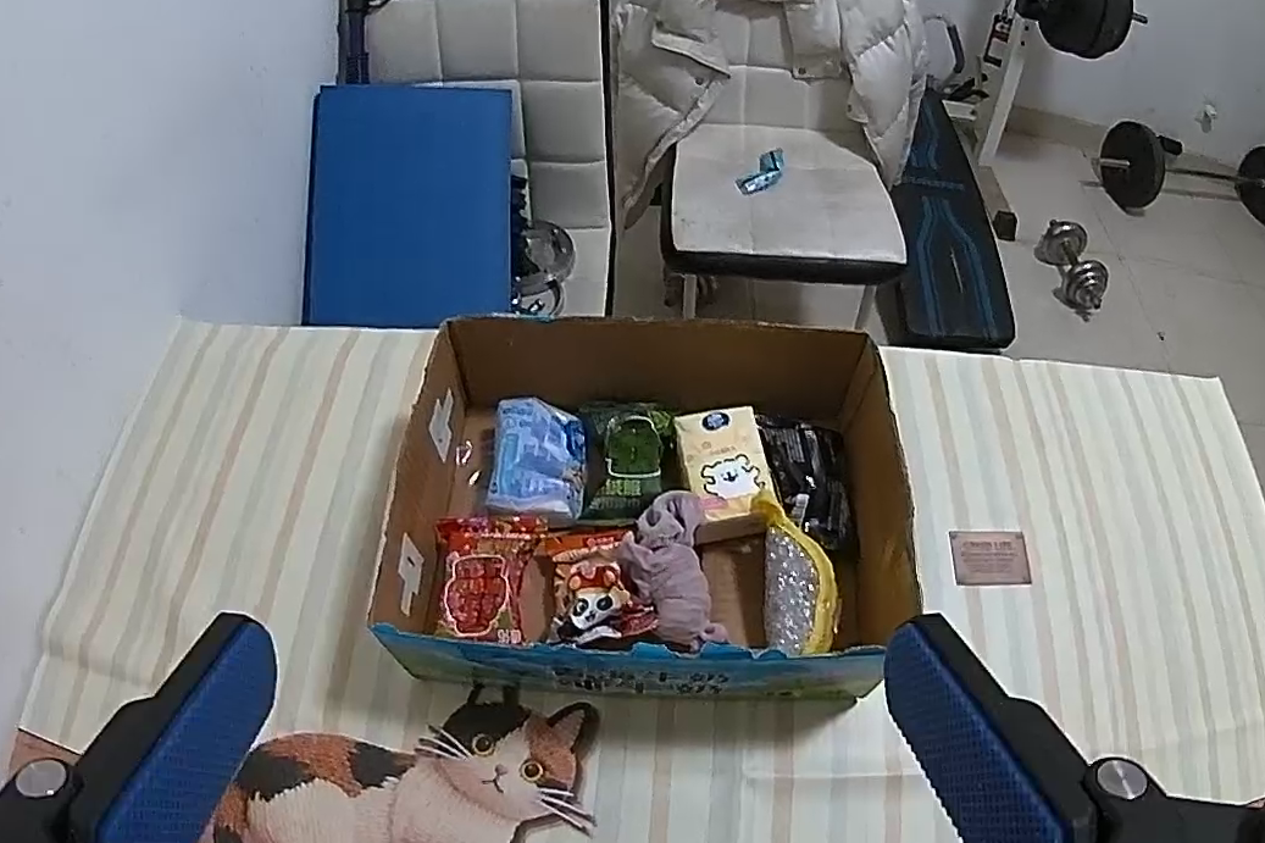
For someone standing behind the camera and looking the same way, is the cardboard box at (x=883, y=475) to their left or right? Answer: Right.
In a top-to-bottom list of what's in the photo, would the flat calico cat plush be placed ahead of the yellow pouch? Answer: No.
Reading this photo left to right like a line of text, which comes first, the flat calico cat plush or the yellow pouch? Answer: The flat calico cat plush.
